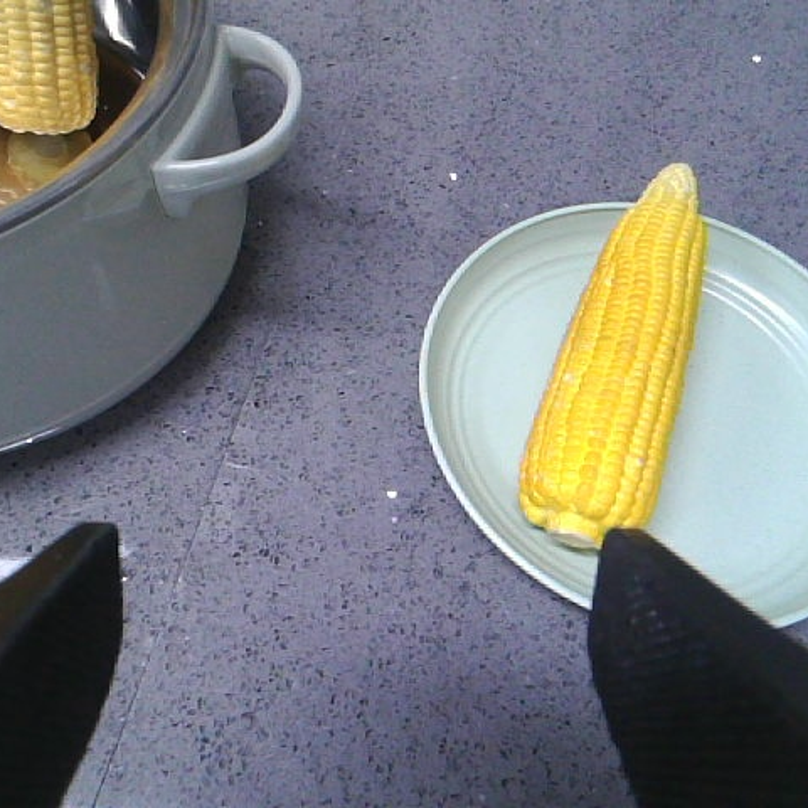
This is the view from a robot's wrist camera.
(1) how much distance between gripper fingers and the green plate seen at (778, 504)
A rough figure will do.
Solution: Around 11 in, I'd say.
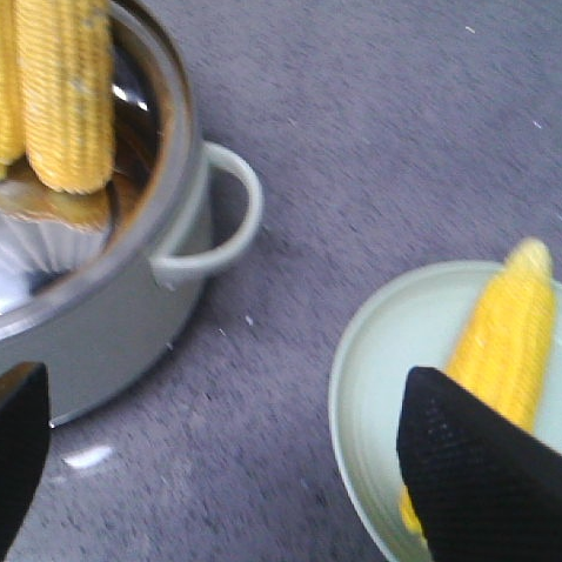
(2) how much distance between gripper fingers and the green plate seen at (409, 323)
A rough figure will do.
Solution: Around 11 in, I'd say.
